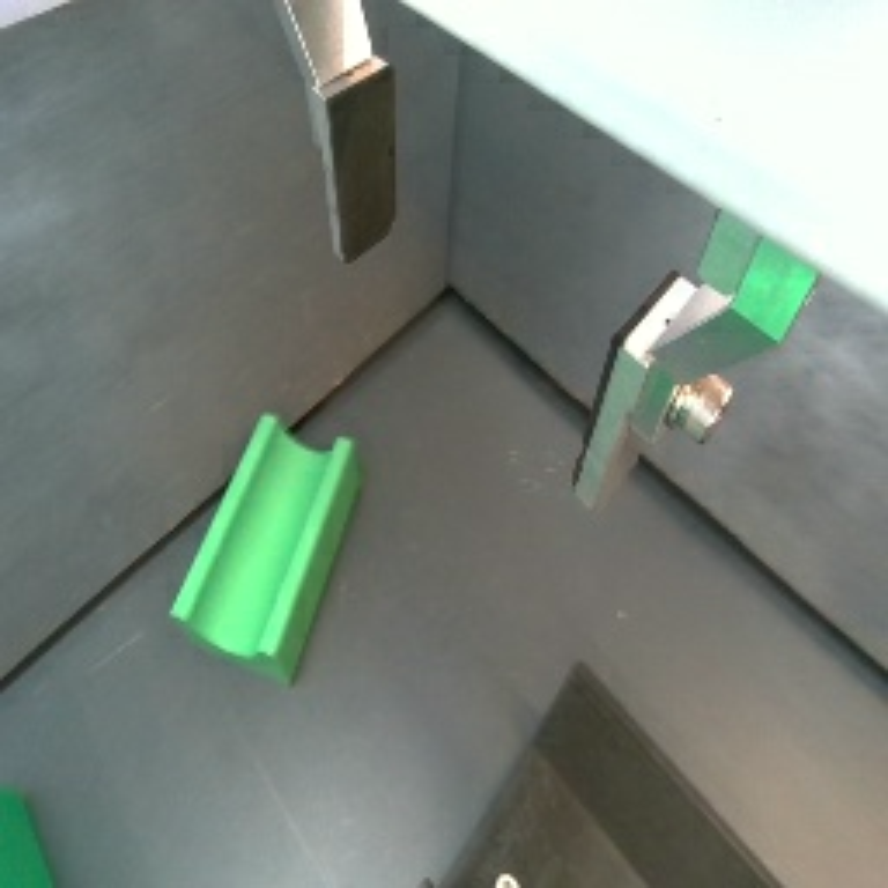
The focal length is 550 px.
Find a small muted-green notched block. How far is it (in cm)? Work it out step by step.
Position in the image: (268, 542)
Opposite edges: (212, 523), (330, 565)
Size in pixels = √((330 − 212)² + (565 − 523)²) = 125 px
Actual size ≈ 6.5 cm
Depth = focal length × actual size / size in pixels = 550 × 6.5 / 125 = 28.6 cm
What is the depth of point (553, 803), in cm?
25.3
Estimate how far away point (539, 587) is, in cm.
30.9
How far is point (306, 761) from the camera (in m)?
0.27
